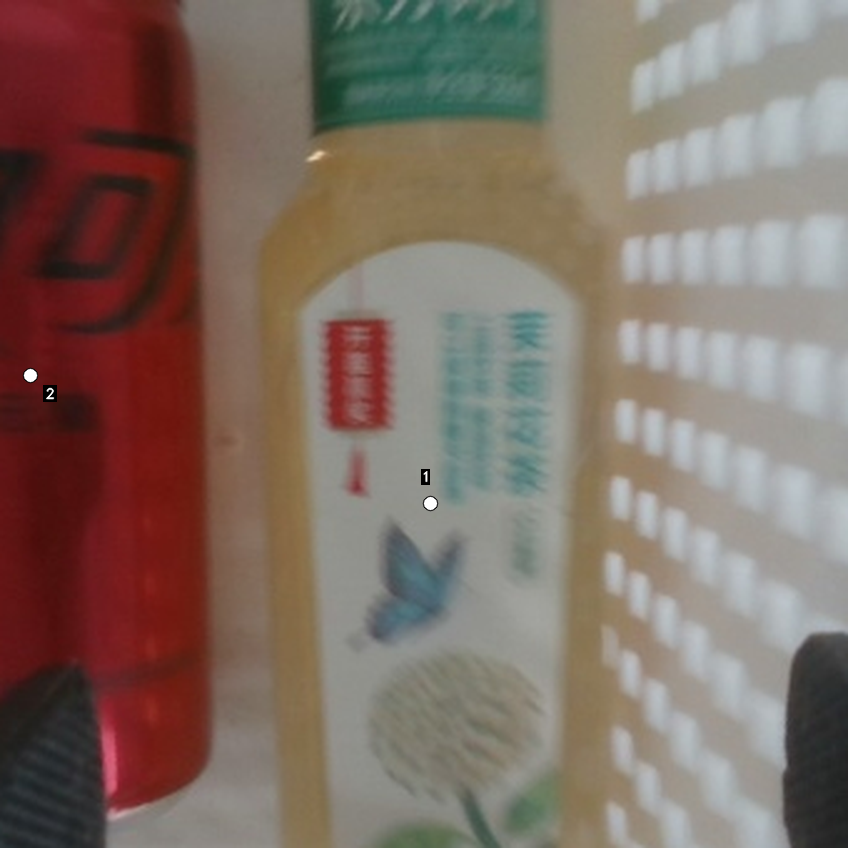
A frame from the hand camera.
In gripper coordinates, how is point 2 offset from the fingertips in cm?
6.4 centimetres to the left / 1.9 centimetres up / 6.8 centimetres forward
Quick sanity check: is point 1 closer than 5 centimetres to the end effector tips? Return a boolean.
false
